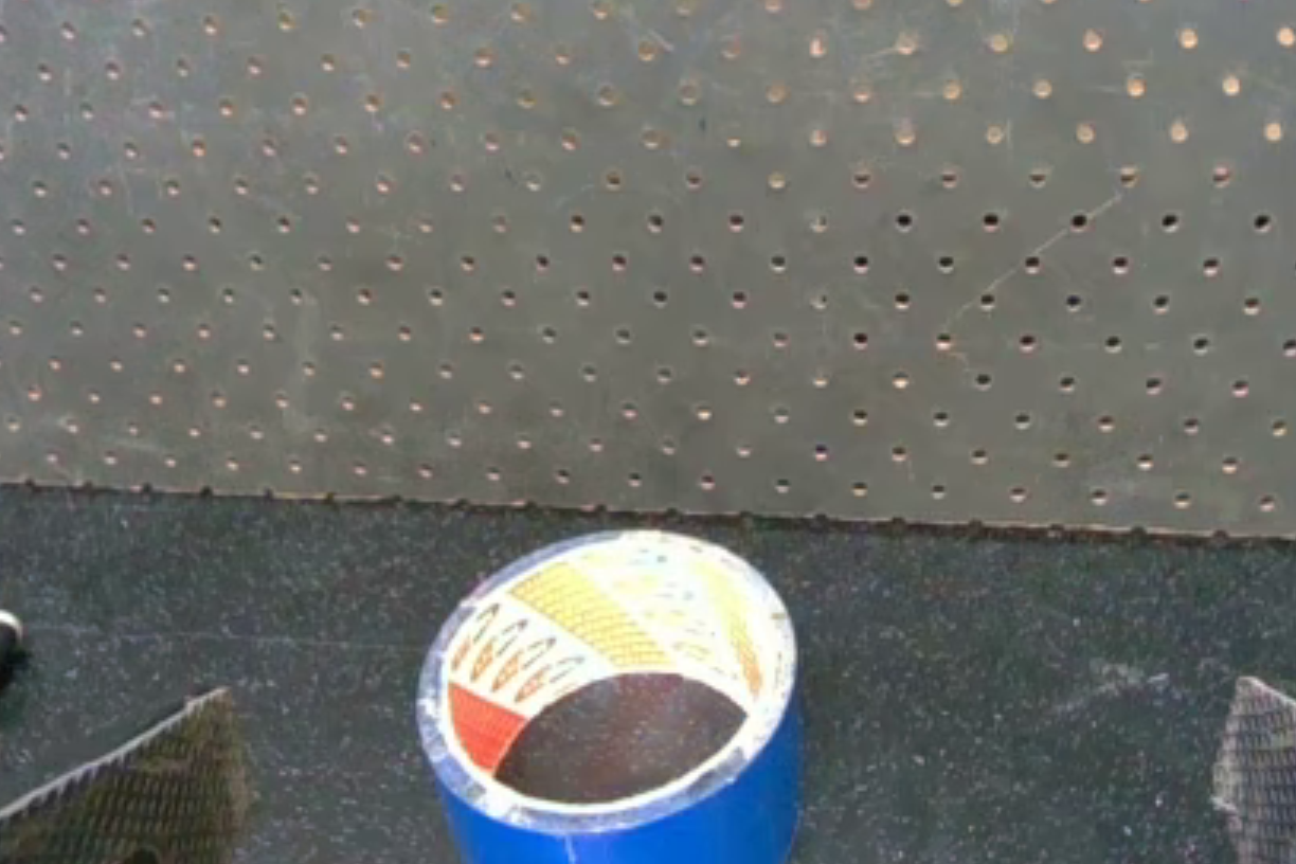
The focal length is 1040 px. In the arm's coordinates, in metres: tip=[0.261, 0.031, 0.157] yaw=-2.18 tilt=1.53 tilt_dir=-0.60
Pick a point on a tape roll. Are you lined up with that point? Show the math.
Tape roll: pixel (621, 741)
Spot straight below the gripper: below the picture
Gap right in the picture ~ -0.042 m
Gap up in the picture ~ 0.118 m
Picture right, in the arm's axes = (cos(yaw), sin(yaw)) = (cos(-2.18), sin(-2.18)) = (-0.572, -0.820)
Picture up, in the arm's axes = (-sin(yaw), cos(yaw)) = (0.820, -0.572)
Move = gap right * picture right + gap up * picture up = -0.042 * (-0.572, -0.820) + 0.118 * (0.820, -0.572) = (0.121, -0.033) m
Goal = tip + move = (0.261, 0.031) + (0.121, -0.033) = (0.382, -0.002) m
Length of the move = sqrt(0.121**2 + (-0.033)**2) = 0.125 m
Lined up (within 0.02 m)? 0.125 >= 0.02, so no
